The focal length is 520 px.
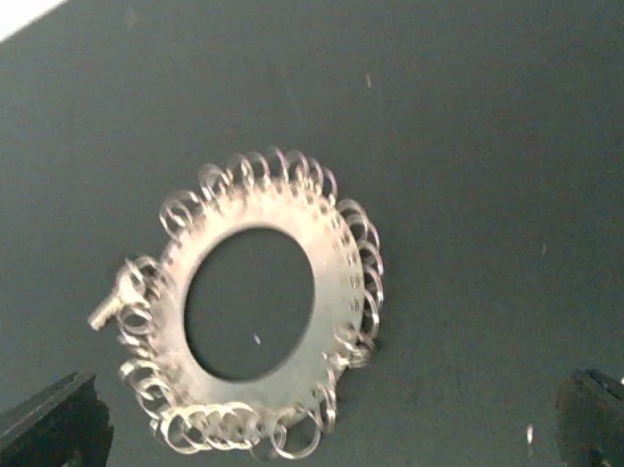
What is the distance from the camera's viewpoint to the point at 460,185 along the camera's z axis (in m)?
0.25

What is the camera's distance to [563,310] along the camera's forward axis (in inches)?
8.27

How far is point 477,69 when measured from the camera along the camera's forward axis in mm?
264

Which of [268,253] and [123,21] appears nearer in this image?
[268,253]

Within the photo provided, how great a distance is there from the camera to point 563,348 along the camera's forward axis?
20.6cm

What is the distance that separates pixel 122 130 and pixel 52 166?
77 mm

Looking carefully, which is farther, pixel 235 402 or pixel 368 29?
pixel 368 29

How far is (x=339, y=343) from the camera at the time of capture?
24.8cm

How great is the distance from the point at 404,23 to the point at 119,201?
0.22 m

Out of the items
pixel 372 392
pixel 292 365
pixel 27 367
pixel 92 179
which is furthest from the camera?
pixel 92 179

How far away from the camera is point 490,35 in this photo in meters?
0.27

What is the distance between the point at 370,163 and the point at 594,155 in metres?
0.11

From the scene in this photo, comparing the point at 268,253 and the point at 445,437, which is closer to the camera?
the point at 445,437

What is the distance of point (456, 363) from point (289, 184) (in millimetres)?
133

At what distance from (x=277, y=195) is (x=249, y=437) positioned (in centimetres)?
12.8

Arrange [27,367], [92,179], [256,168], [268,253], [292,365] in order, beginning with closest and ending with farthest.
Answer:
[292,365], [268,253], [256,168], [27,367], [92,179]

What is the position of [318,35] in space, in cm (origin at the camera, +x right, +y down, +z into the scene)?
(0.4, -12.6, 32.5)

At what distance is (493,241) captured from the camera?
23.2 centimetres

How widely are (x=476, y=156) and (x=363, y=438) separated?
0.463 feet

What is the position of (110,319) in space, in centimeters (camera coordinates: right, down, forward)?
(-12.7, 5.4, 32.9)

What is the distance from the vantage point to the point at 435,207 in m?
0.25

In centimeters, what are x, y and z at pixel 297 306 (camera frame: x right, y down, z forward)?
(-0.7, 3.7, 26.9)

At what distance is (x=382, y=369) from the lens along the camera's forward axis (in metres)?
0.24
